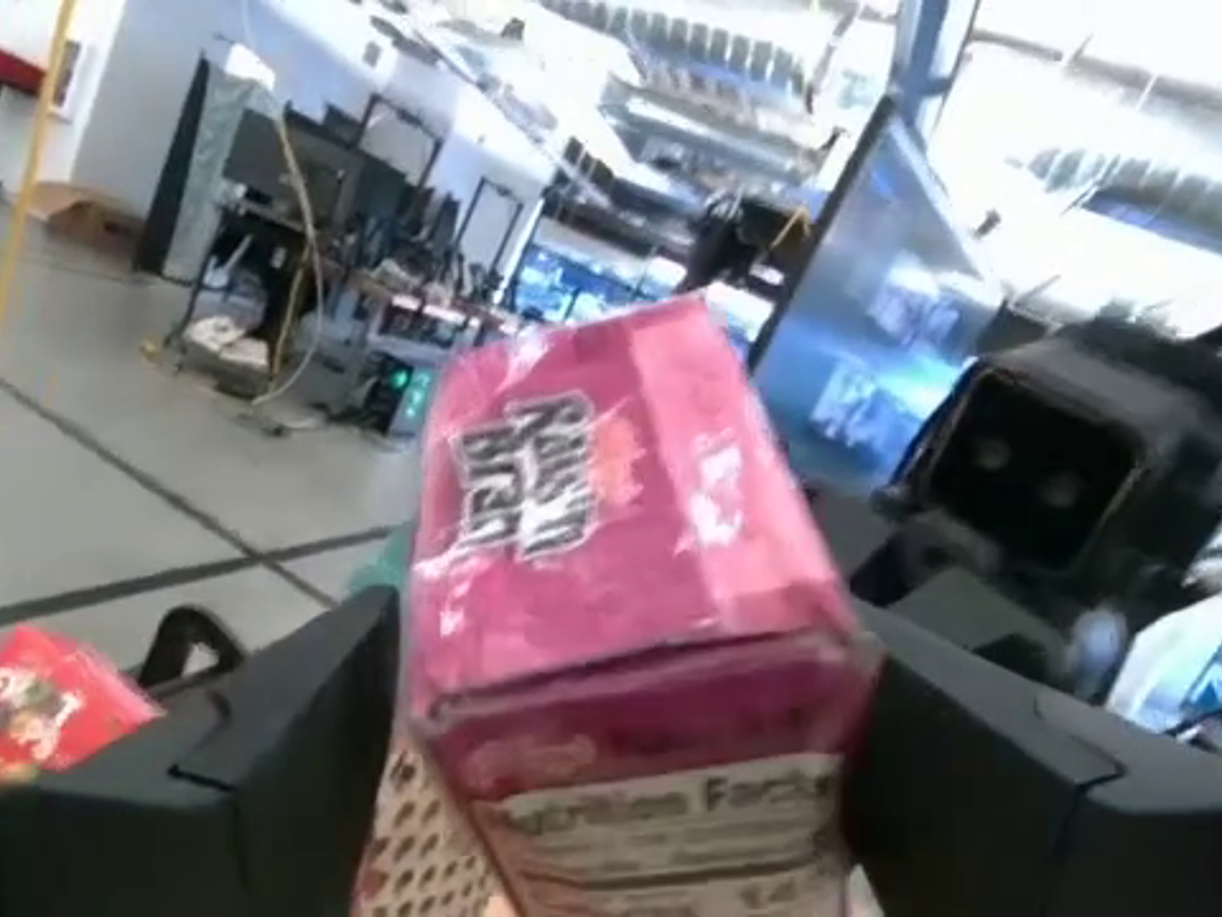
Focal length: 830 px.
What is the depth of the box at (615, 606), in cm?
8.4
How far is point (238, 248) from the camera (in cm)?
434.8
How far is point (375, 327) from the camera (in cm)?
474.2
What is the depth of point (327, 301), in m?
4.532
